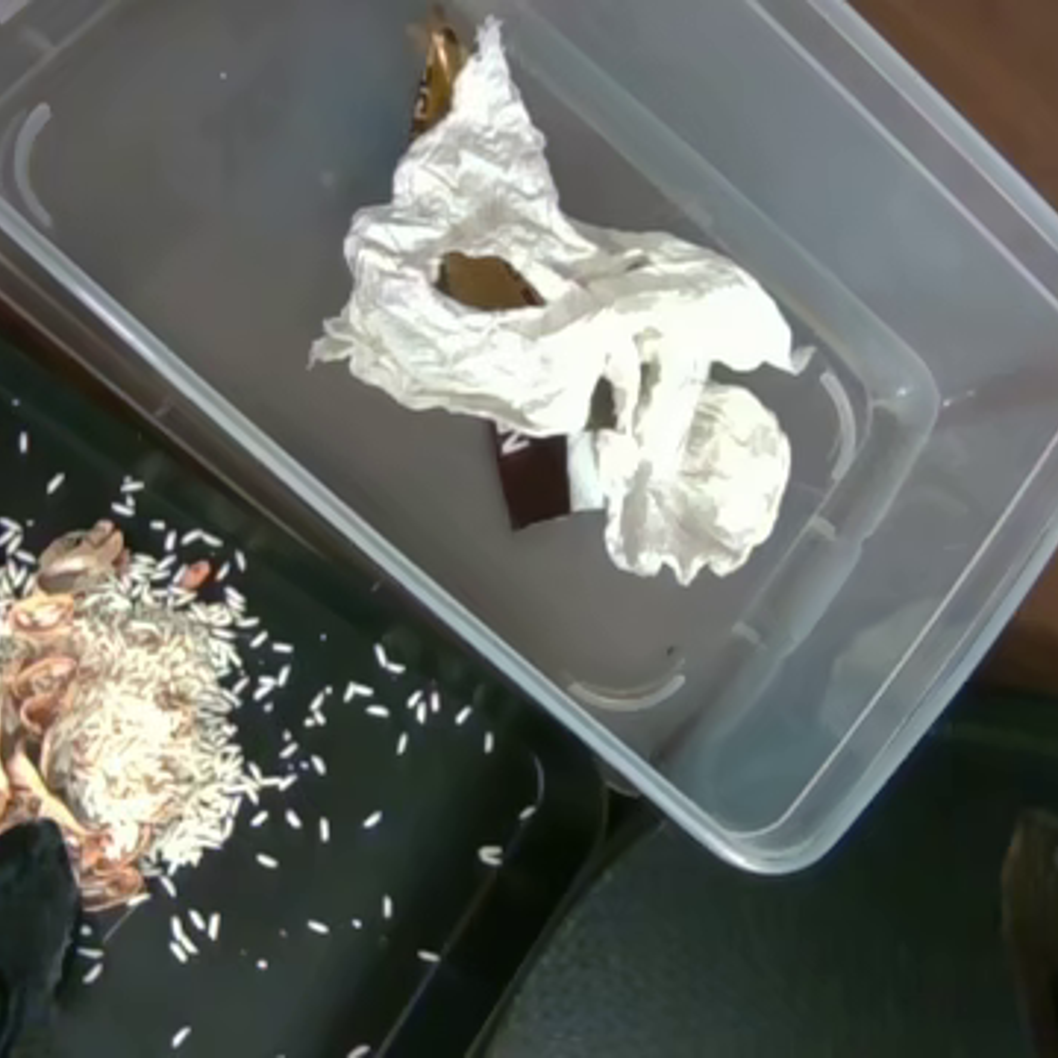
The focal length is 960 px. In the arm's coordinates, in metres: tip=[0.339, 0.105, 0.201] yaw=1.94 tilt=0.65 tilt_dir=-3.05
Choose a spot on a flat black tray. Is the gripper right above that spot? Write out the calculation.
Flat black tray: at (371, 794)
Going straight down, the gripper lands at: (401, 743)
Error right in the picture ≈ -0.009 m
Error up in the picture ≈ -0.016 m
Picture right, in the arm's axes = (cos(yaw), sin(yaw)) = (cos(1.94), sin(1.94)) = (-0.361, 0.933)
Picture up, in the arm's axes = (-sin(yaw), cos(yaw)) = (-0.933, -0.361)
Move = error right × picture right + error up × picture up = -0.009 × (-0.361, 0.933) + (-0.016) × (-0.933, -0.361) = (0.018, -0.003) m
Goal = tip + move = (0.339, 0.105) + (0.018, -0.003) = (0.357, 0.102) m
Length of the move = √(0.018² + (-0.003)²) = 0.018 m
Lined up (within 0.02 m)? 0.018 < 0.02, so yes
